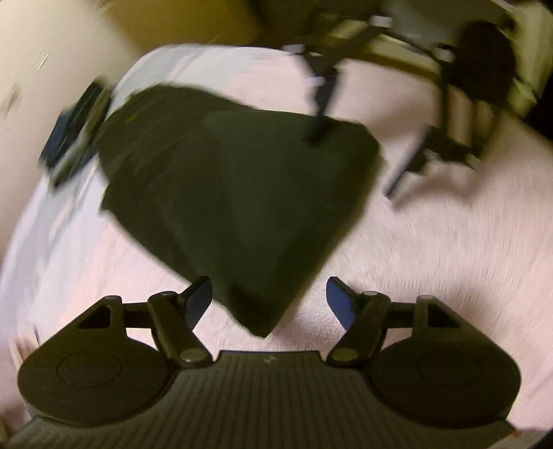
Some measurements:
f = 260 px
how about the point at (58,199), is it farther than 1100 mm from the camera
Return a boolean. False
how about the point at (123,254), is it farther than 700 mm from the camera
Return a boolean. False
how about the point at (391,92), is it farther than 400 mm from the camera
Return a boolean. False
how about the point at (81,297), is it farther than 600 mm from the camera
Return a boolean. False
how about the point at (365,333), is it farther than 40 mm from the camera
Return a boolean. True
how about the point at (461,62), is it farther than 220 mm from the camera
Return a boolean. False
